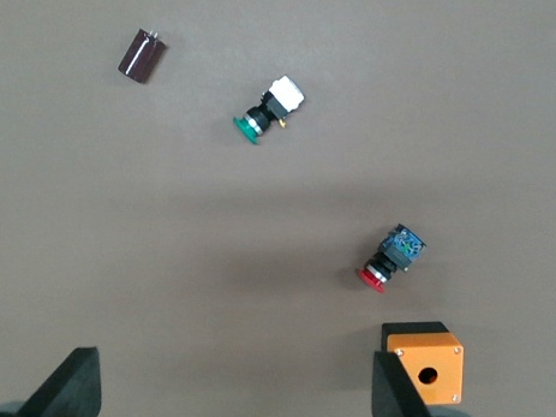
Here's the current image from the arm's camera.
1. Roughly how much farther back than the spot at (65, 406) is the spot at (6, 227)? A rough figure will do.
~425 millimeters
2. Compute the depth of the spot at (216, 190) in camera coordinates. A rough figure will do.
~544 millimeters
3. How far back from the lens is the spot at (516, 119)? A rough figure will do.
~531 millimeters
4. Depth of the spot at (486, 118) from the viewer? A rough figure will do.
~531 millimeters
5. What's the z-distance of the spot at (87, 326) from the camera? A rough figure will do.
~576 millimeters
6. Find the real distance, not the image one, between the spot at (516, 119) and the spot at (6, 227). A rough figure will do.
~613 millimeters
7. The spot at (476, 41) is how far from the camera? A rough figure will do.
~513 millimeters
